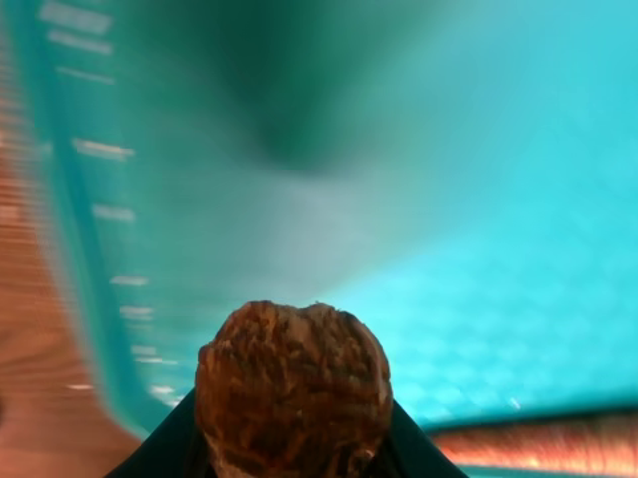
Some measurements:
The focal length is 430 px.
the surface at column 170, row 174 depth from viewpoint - 5 inches
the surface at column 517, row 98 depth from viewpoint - 5 inches
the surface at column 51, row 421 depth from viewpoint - 9 inches
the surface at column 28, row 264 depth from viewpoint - 6 inches
